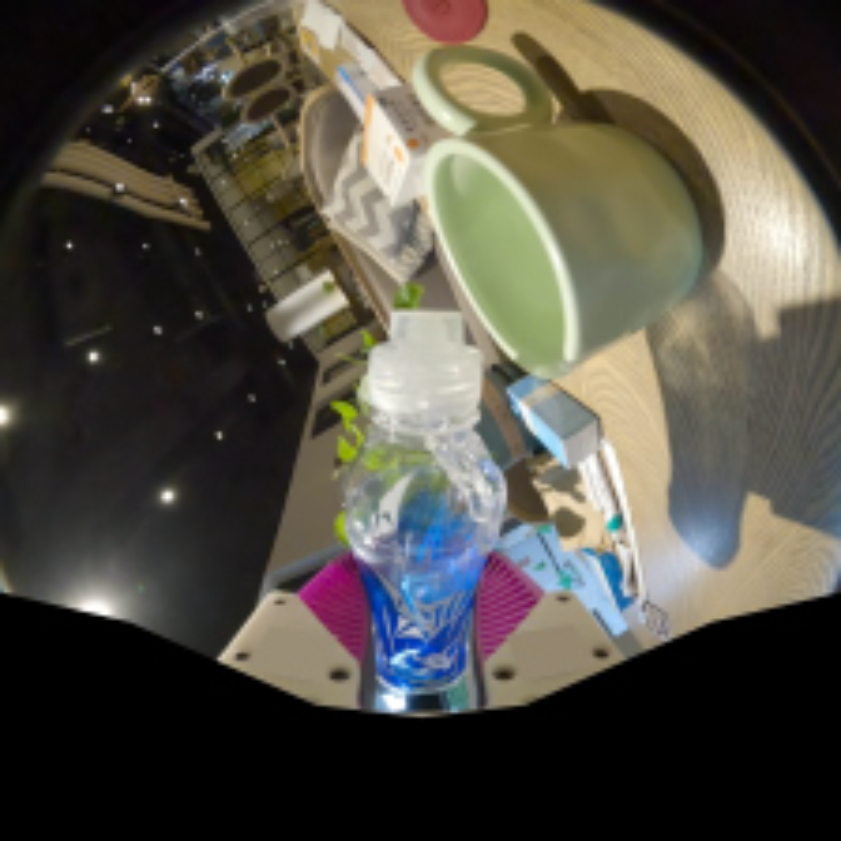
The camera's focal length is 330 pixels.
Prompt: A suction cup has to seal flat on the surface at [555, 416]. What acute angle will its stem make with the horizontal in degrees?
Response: 3

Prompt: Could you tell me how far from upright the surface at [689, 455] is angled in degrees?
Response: 90

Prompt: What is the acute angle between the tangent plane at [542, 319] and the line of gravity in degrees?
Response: 7

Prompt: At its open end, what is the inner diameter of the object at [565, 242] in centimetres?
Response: 9.8

